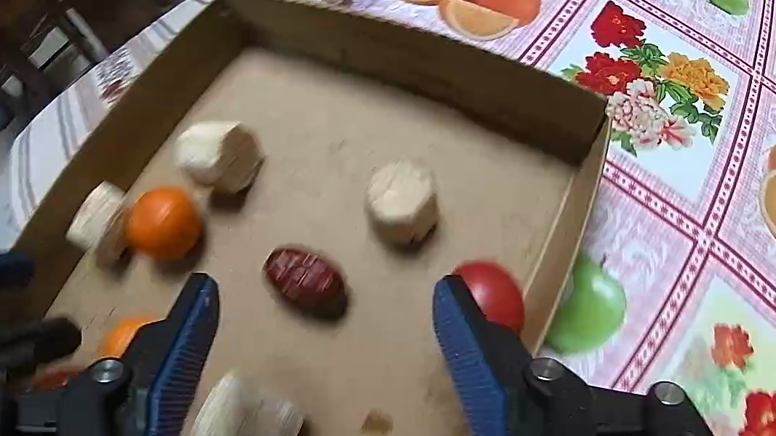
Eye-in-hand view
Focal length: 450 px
Prompt: If the image were mirrored left-to-right, which side would the green fruit at pixel 592,308 be on relative to the wrinkled red date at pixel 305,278, left or right?
1) right 2) left
Response: 2

Prompt: If a person has spotted the wrinkled red date, is looking leftward in the picture the right advice for finding the green fruit at pixel 592,308?
1) yes 2) no
Response: 2

